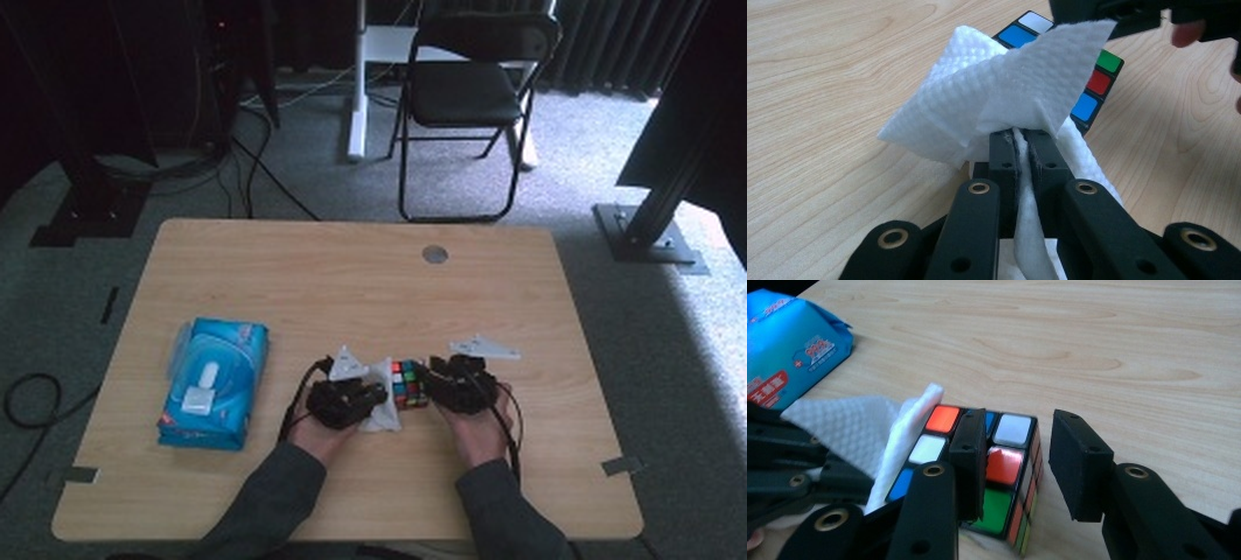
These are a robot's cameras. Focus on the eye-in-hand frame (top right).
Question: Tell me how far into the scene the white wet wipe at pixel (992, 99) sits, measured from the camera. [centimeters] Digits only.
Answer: 8.2

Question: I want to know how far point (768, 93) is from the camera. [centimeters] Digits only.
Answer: 13.7

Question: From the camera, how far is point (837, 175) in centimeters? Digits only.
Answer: 11.9

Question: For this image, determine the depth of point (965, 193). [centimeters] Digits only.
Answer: 6.5

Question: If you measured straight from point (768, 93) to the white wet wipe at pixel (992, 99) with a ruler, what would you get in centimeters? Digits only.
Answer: 13.4

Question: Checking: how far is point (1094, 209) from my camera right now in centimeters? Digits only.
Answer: 5.9

